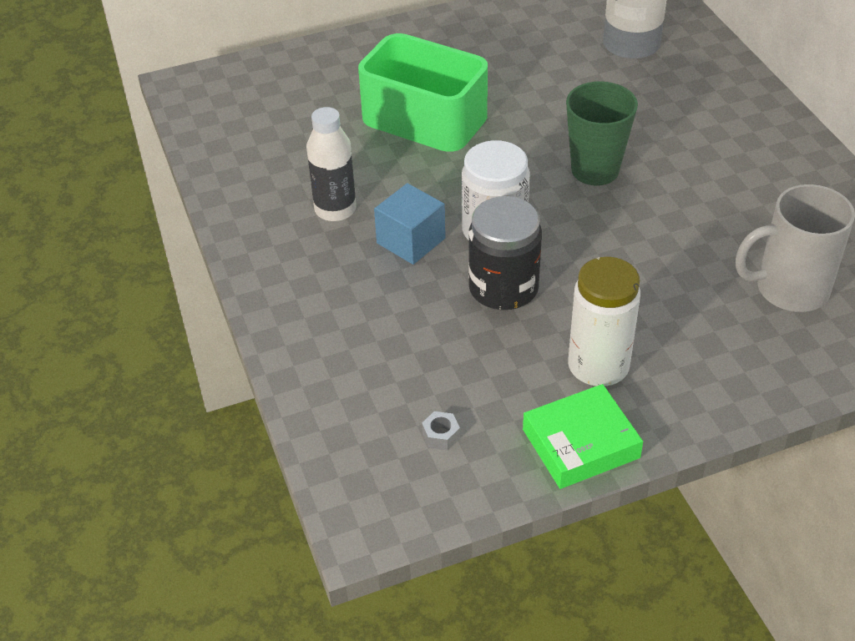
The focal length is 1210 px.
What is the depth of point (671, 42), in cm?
161.4
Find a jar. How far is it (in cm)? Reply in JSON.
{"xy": [504, 253], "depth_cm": 122.5}
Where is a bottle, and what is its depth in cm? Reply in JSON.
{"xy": [331, 167], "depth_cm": 133.4}
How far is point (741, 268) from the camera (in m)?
1.258
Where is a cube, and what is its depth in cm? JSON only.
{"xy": [410, 223], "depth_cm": 130.6}
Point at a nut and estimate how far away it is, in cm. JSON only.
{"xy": [441, 422], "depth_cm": 117.9}
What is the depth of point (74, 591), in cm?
213.8
